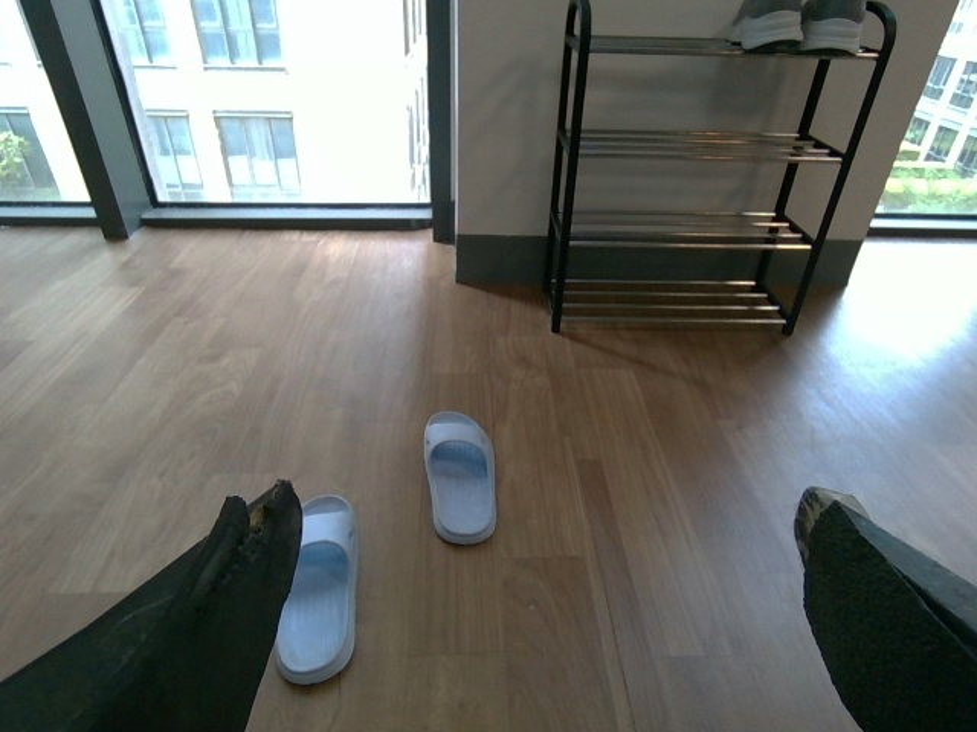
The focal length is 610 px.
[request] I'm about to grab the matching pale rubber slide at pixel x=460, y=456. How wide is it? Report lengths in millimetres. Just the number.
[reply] 85
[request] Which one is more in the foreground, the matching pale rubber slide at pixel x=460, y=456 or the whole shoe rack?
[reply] matching pale rubber slide
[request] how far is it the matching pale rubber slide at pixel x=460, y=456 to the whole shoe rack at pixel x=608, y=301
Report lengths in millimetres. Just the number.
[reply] 605
